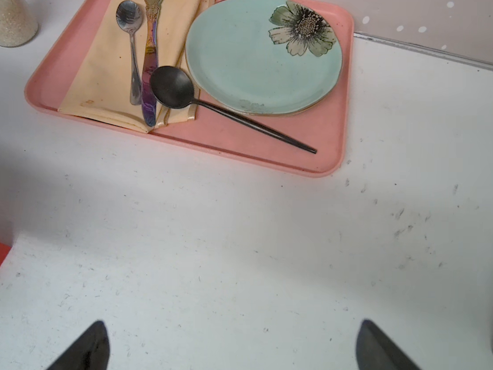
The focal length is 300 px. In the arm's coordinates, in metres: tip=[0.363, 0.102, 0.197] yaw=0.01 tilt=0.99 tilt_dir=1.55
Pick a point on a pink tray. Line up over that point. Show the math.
Pink tray: at (325, 143)
Going straight down, the gripper lands at: (225, 345)
Gap right in the image ≈ 0.112 m
Gap up in the image ≈ 0.190 m
Image right, in the arm's axes = (cos(yaw), sin(yaw)) = (cos(0.01), sin(0.01)) = (1.000, 0.010)
Image up, in the arm's axes = (-sin(yaw), cos(yaw)) = (-0.010, 1.000)
Move = gap right · image right + gap up · image up = 0.112 · (1.000, 0.010) + 0.190 · (-0.010, 1.000) = (0.110, 0.191) m
New position = tip + move = (0.363, 0.102) + (0.110, 0.191) = (0.473, 0.293) m
Length of the move = √(0.110² + 0.191²) = 0.220 m
Lined up to begin with (within 0.02 m)? 0.220 ≥ 0.02, so no
